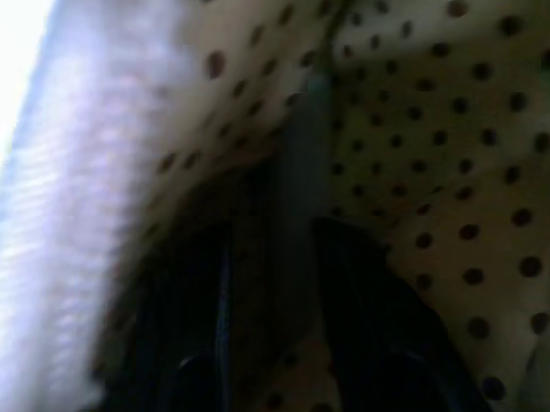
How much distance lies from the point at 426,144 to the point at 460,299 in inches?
1.75

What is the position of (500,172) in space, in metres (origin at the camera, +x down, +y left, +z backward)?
(-0.007, -0.048, -0.084)

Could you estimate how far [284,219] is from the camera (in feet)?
0.364

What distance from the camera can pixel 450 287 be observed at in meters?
0.076

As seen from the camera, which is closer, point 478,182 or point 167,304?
point 167,304

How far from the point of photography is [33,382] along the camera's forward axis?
0.197ft

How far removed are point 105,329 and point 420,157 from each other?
86mm

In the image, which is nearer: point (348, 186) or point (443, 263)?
point (443, 263)

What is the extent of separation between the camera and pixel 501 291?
7.3 centimetres

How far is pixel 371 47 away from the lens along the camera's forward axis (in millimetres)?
99

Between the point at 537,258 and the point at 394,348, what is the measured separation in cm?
3.5

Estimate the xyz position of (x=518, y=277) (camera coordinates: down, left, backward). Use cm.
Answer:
(1.3, -4.5, -7.3)

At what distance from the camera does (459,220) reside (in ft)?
0.280

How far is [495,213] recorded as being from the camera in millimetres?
81

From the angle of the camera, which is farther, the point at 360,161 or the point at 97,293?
the point at 360,161

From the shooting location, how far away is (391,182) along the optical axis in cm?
11.0

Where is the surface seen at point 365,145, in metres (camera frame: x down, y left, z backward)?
(-0.017, -0.026, -0.111)

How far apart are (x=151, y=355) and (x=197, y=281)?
1.4 cm

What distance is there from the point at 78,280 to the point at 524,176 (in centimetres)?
8.6

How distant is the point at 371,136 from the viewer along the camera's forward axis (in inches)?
4.31

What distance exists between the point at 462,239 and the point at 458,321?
0.019 meters
